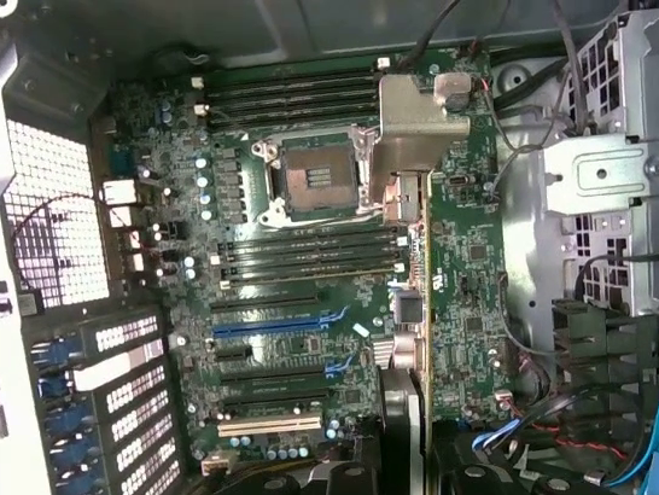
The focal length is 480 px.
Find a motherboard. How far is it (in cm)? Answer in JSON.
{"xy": [301, 284], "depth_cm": 39.0}
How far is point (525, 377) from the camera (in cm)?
39.8
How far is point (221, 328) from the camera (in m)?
0.39
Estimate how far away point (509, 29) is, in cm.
35.4
